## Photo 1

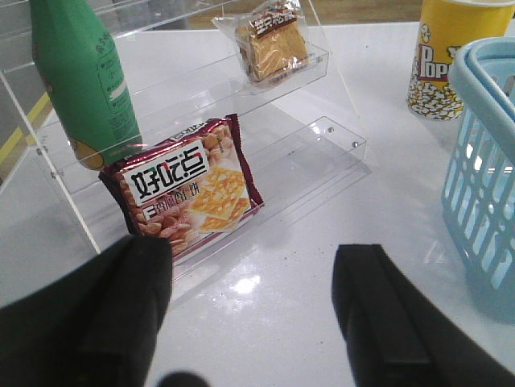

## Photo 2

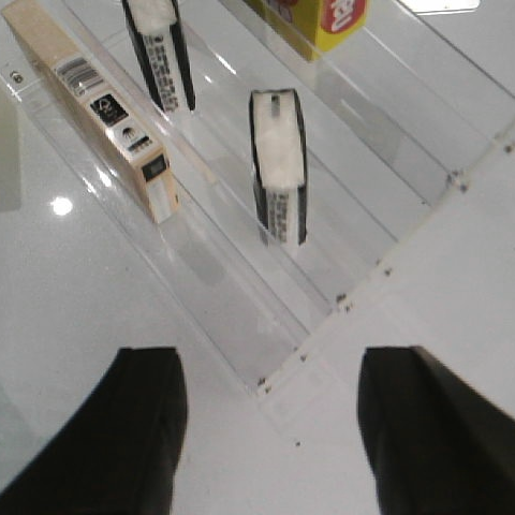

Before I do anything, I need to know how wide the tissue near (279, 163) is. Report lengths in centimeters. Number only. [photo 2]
2.5

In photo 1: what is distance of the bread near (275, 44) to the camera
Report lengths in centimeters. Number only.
46.2

